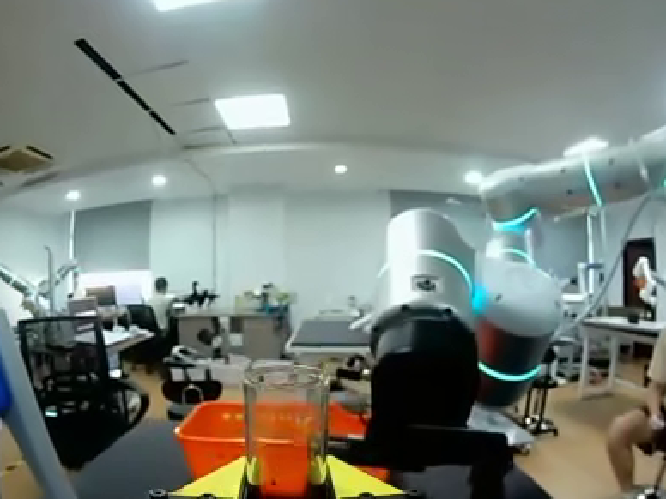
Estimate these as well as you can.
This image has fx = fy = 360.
i need the depth for the surface at (x=582, y=420)
2.31 m

i need the depth for the surface at (x=555, y=110)
2.77 m

i need the depth for the surface at (x=375, y=48)
2.28 m

i need the depth for the surface at (x=107, y=72)
2.04 m

i need the depth for the surface at (x=275, y=134)
3.73 m

i need the depth for the surface at (x=23, y=196)
3.66 m

How far off is the surface at (x=390, y=168) from whoever took this picture?
4.61 m

